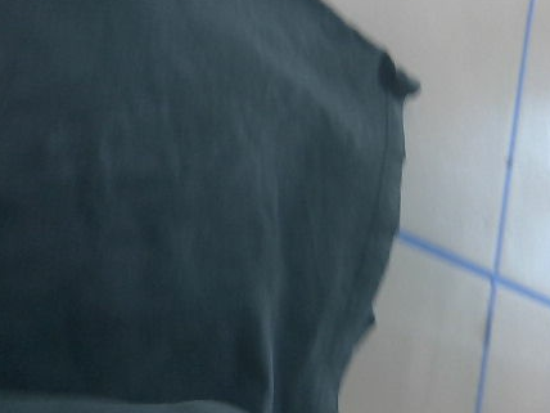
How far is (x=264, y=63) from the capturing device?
41.3cm

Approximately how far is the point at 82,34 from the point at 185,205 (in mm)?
113

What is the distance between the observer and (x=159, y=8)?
1.152 feet

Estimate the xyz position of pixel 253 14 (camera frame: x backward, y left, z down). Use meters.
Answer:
(-0.408, 0.015, -0.129)

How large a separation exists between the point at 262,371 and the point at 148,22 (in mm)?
234

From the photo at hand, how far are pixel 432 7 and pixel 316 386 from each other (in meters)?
0.37

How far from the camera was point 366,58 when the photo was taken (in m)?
0.50

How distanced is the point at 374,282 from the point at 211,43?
23.9 centimetres

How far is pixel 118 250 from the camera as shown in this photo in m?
0.33

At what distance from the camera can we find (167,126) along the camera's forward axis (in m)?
0.35

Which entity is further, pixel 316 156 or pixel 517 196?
pixel 517 196

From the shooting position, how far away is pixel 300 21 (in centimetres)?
43.9

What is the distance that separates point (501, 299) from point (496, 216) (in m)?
0.09

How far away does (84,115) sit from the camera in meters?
0.32

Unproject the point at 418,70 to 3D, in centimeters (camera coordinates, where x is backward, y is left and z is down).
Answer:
(-56.1, -13.1, -12.5)

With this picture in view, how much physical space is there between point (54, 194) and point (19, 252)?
35 millimetres

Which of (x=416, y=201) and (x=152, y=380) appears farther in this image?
(x=416, y=201)

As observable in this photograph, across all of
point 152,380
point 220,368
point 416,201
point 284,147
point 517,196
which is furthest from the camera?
point 517,196

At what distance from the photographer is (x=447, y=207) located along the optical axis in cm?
59.4

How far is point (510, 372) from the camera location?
26.77 inches

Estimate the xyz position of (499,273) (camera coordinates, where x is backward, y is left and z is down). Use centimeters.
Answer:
(-66.3, -24.2, 7.3)

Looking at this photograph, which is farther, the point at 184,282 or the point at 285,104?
the point at 285,104

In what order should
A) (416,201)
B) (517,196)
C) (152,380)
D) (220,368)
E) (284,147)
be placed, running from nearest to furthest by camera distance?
(152,380)
(220,368)
(284,147)
(416,201)
(517,196)
